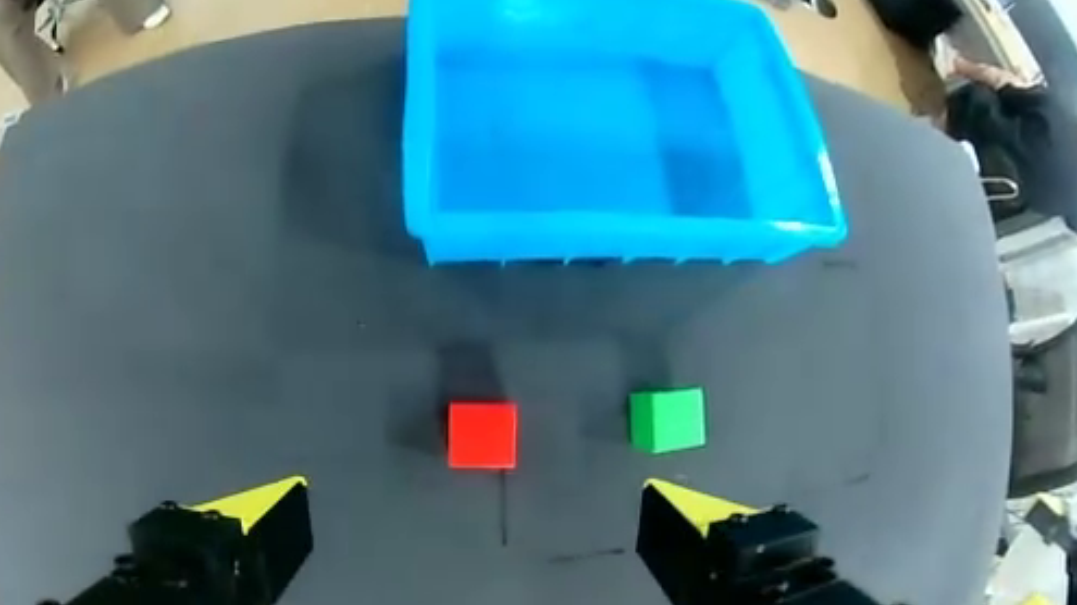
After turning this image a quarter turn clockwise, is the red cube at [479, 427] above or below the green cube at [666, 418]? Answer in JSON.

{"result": "above"}

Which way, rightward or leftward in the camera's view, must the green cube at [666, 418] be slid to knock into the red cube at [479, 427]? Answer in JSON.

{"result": "leftward"}

